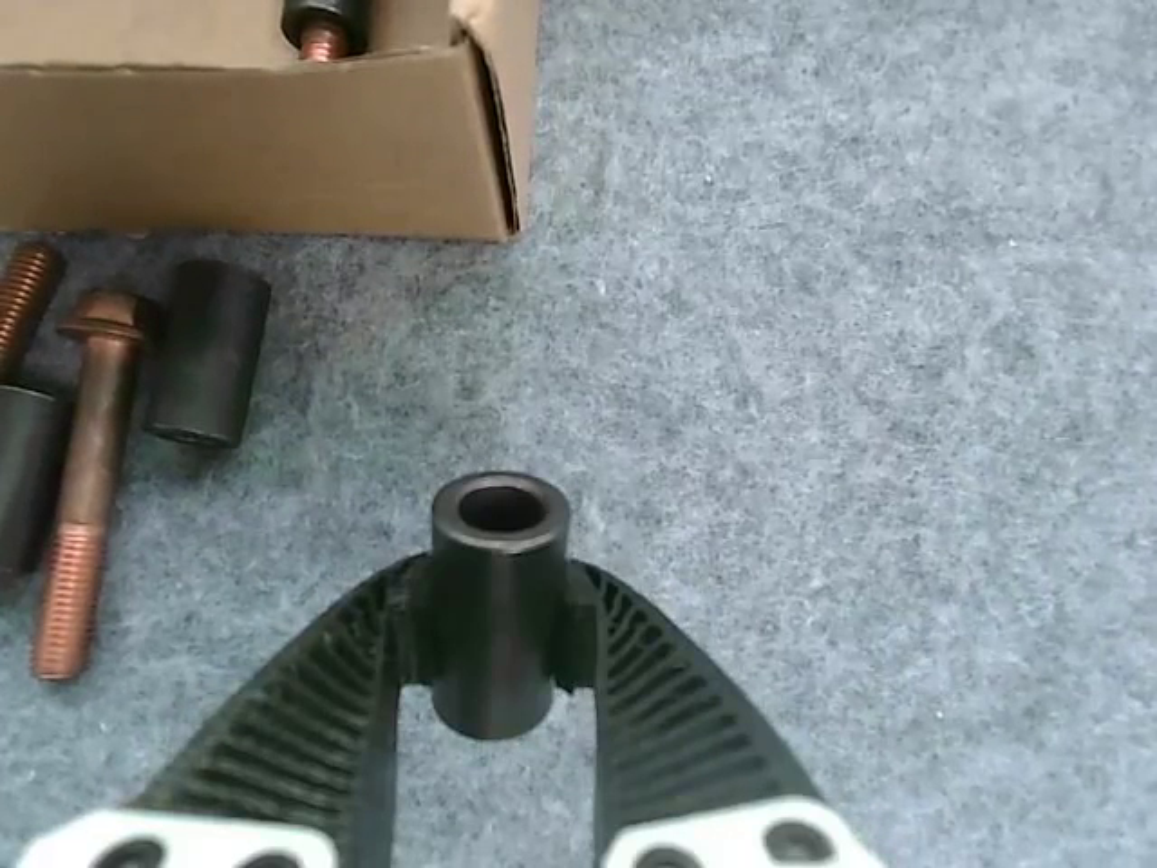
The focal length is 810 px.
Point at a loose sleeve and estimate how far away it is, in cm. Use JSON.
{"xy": [208, 353], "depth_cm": 16.4}
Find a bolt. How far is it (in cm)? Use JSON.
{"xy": [91, 478], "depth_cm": 16.2}
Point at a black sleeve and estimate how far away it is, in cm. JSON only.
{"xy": [498, 545], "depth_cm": 10.6}
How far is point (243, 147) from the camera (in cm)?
14.0
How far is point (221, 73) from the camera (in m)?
0.120
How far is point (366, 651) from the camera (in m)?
0.103
